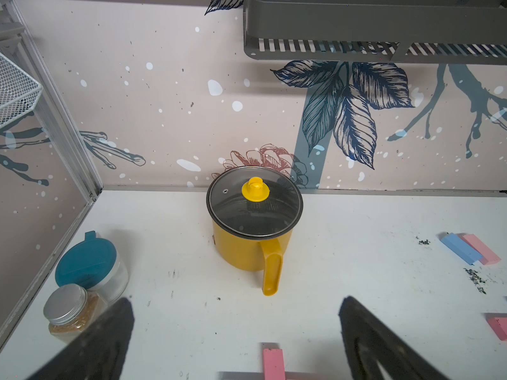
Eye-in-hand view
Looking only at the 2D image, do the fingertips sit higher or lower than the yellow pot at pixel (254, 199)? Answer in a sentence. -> In the 2D image, the fingertips appear lower than the yellow pot at pixel (254, 199).
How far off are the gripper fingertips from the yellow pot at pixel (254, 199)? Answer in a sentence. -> Right now, the yellow pot at pixel (254, 199) is 27cm from the gripper tips.
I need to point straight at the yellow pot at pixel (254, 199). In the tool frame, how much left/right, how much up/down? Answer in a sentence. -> To center the yellow pot at pixel (254, 199) on the tool axis, the gripper moves 3cm to the right and 10cm down.
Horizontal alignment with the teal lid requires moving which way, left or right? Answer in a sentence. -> The teal lid lies to the gripper's left.
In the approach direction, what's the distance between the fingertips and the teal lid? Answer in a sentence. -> The approach-axis offset between the TCP and the teal lid is 18cm.
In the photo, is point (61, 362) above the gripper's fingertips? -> No.
